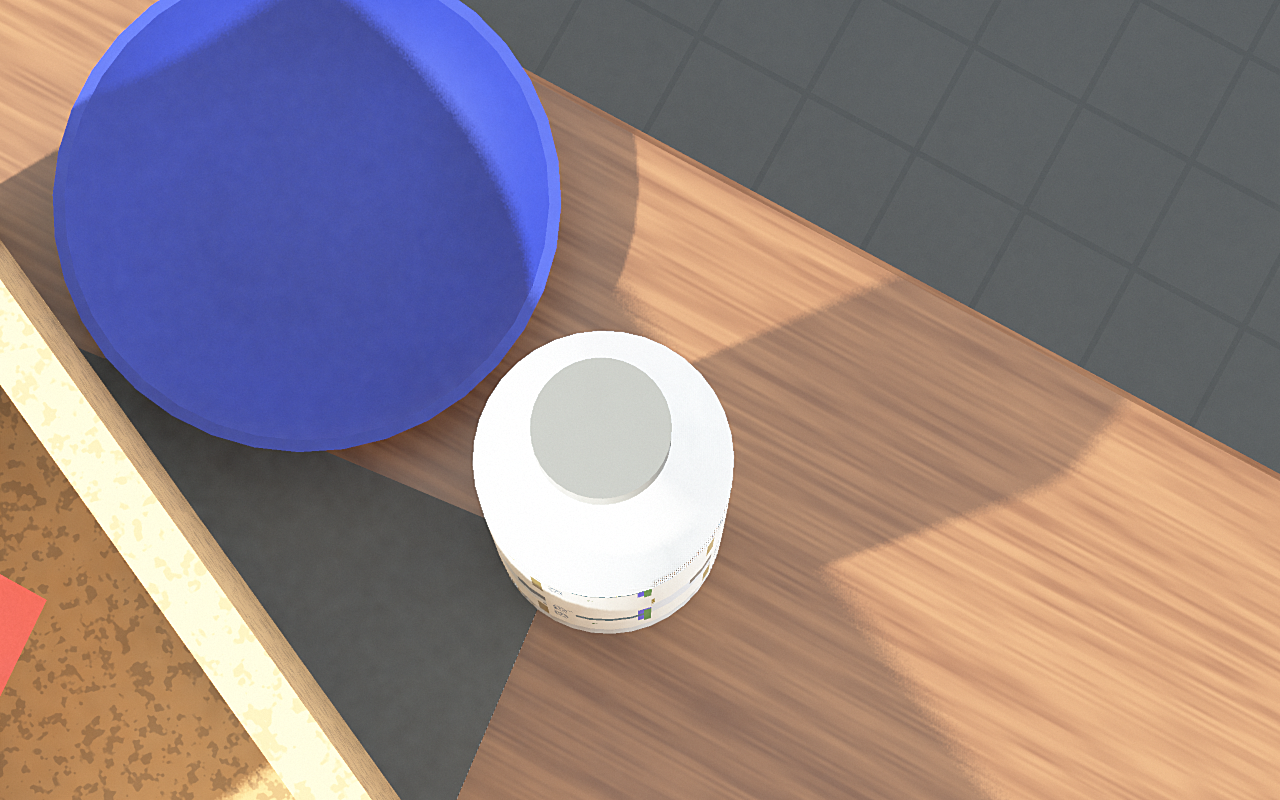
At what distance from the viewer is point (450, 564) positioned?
102.0 cm

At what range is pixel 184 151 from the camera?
1029 millimetres

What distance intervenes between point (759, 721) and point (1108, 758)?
3.52 inches

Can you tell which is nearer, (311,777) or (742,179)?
(311,777)

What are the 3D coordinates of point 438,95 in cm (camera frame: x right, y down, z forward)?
(-5.2, -7.9, 102.7)

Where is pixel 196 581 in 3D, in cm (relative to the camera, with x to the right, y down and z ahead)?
(-9.5, 3.9, 84.9)

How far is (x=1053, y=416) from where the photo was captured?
1.026m

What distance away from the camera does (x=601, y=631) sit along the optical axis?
1012mm

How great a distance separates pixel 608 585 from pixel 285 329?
0.563ft

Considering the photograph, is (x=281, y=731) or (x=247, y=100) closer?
(x=281, y=731)

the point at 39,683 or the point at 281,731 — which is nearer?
the point at 281,731

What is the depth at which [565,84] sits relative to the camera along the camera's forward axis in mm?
1780

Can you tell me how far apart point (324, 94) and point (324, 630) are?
0.139m

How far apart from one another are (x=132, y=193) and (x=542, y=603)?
154mm

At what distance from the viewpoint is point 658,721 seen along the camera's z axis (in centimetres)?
101.6

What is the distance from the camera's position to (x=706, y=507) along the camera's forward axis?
88.3cm

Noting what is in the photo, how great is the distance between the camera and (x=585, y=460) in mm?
835
